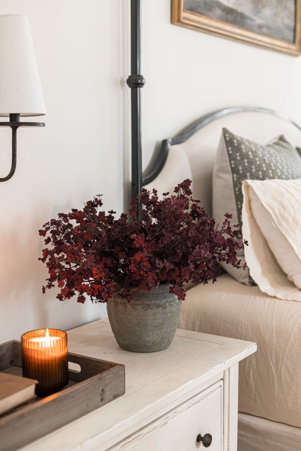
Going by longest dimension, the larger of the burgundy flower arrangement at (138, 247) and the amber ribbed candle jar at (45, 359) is the burgundy flower arrangement.
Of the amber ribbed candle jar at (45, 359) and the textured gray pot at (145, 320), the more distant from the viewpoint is the textured gray pot.
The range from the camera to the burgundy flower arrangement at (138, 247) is 1.4 m.
